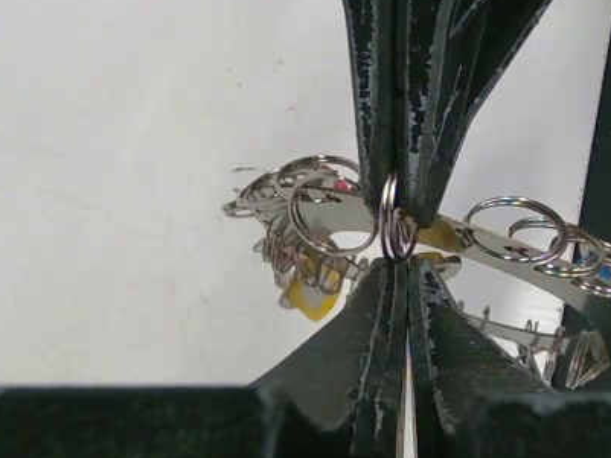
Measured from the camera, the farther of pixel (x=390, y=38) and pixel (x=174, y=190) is pixel (x=174, y=190).
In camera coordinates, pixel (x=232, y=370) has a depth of 0.44 m.
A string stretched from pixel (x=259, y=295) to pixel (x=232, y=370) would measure 0.05 m.
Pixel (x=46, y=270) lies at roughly 0.49 m from the camera.
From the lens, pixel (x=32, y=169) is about 0.52 m away.
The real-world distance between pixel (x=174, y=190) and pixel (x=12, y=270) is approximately 0.12 m.
